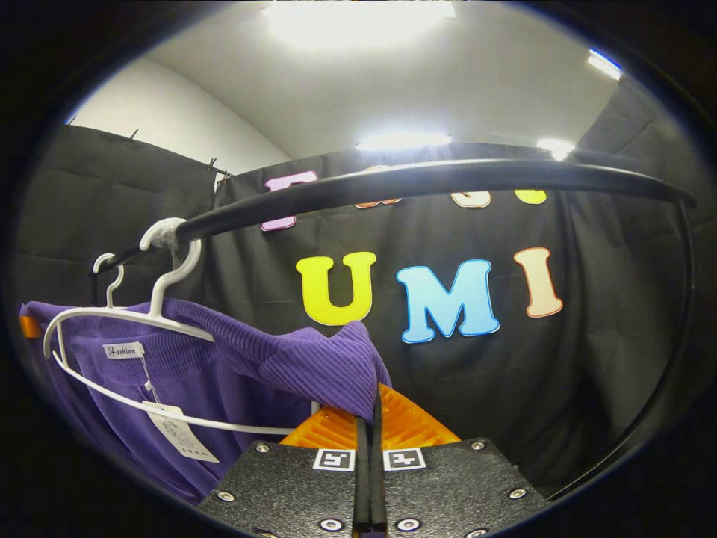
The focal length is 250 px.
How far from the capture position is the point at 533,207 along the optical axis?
0.840 m

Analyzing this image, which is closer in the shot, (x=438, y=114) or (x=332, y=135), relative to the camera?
(x=438, y=114)

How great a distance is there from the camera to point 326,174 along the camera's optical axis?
111.3 cm

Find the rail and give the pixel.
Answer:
(412, 179)

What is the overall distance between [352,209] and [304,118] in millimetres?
2100

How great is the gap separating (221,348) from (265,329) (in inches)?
36.59

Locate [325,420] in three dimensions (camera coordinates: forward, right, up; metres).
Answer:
(0.091, -0.017, -0.081)

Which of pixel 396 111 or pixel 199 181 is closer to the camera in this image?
pixel 199 181

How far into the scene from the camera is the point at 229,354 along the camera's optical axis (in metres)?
0.124

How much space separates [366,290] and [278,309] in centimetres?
39.5

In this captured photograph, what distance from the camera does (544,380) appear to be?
64.4cm

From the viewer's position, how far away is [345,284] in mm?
966

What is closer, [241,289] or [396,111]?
[241,289]

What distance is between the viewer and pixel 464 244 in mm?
880

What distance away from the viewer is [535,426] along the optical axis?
0.586m

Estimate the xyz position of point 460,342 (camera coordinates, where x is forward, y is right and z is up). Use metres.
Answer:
(0.779, 0.372, -0.305)

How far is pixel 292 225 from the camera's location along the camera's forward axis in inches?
42.24

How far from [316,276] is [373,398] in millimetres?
908

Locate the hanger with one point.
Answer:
(136, 317)

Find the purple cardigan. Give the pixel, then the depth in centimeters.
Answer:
(308,362), 10.8 centimeters
